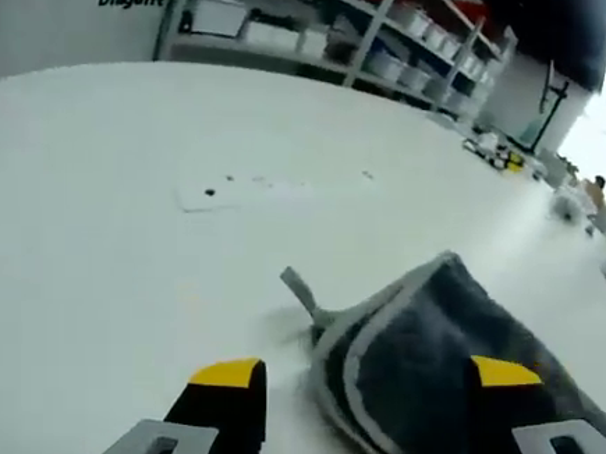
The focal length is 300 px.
Prompt: How far is the spot at <479, 153> located from the spot at <563, 63>?
(a) 7.97 metres
(b) 5.52 metres
Response: b

Prompt: Measure how far the spot at <425, 98> and the spot at <428, 99> are from each other.
(a) 0.14 metres
(b) 0.10 metres
(c) 0.28 metres
(d) 0.20 metres
Response: b

Prompt: The spot at <563, 63> and the spot at <452, 139>: which of them is farther from the lens?
(a) the spot at <452, 139>
(b) the spot at <563, 63>
Response: b

Prompt: From where the camera sits, does the spot at <428, 99> lie nearer than the spot at <329, 174>?
(a) No
(b) Yes
Response: a

Prompt: What's the camera's distance to the spot at <479, 153>?
(a) 0.93 metres
(b) 1.85 metres
Response: a

Prompt: quick q: the spot at <170, 82> farther from cam than the spot at <425, 98>?
(a) Yes
(b) No
Response: b

Prompt: What's the distance between the spot at <170, 82> and the spot at <329, 174>?
(a) 0.69 metres
(b) 1.21 metres
(c) 2.11 metres
(d) 0.40 metres
Response: d

